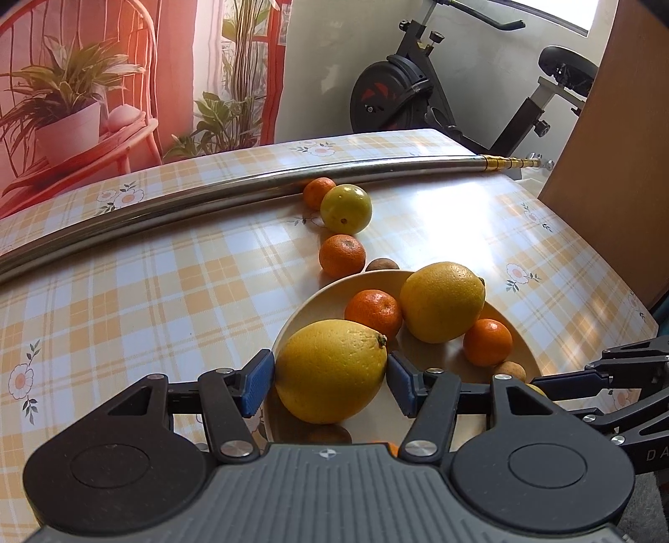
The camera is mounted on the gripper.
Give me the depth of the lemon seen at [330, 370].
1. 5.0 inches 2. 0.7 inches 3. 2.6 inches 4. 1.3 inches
1
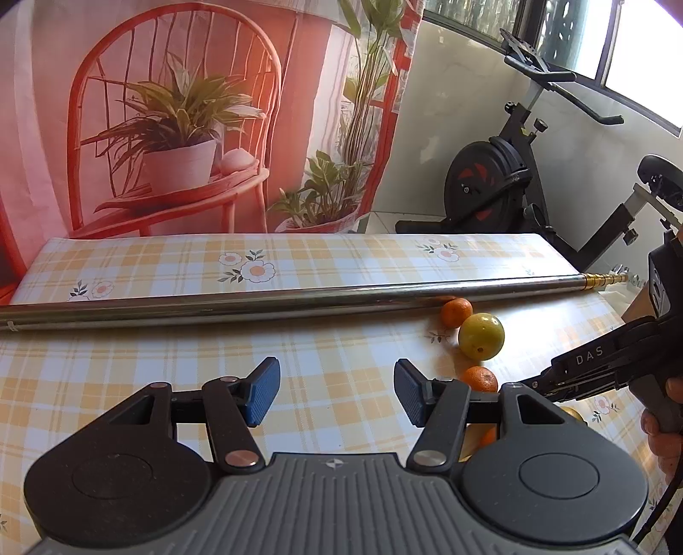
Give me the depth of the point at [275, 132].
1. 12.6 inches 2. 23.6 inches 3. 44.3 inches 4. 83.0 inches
2
